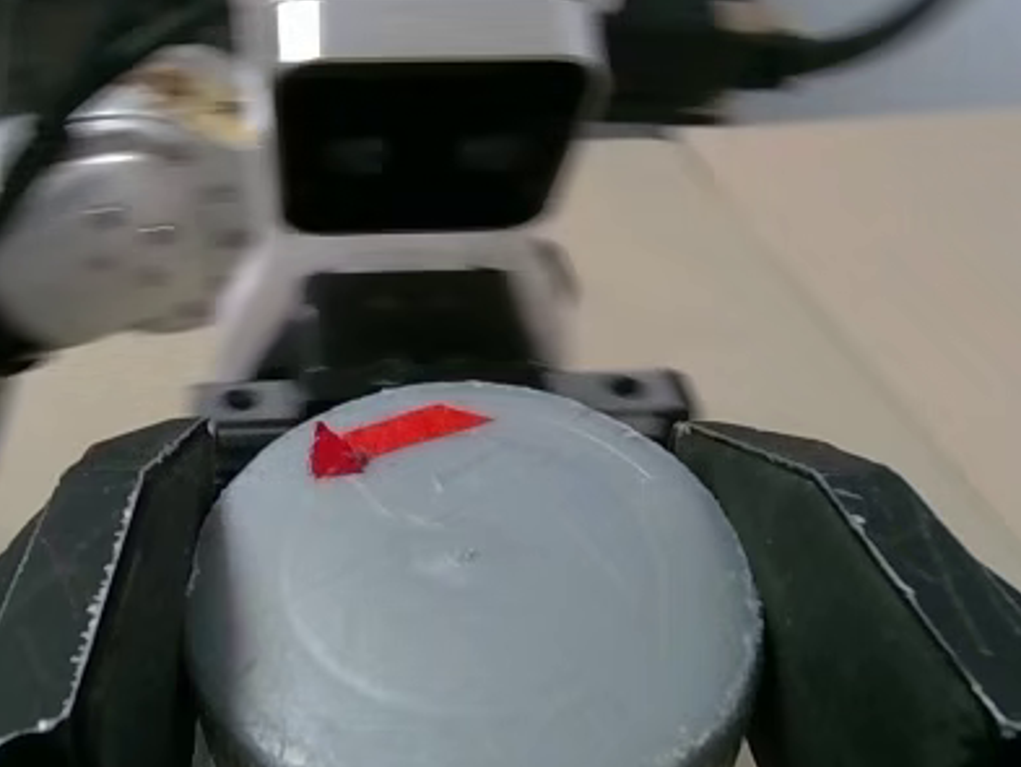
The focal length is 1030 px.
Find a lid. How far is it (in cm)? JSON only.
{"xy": [471, 661], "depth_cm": 7.7}
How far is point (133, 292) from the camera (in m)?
0.253
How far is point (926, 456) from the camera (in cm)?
42.0
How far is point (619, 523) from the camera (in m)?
0.087
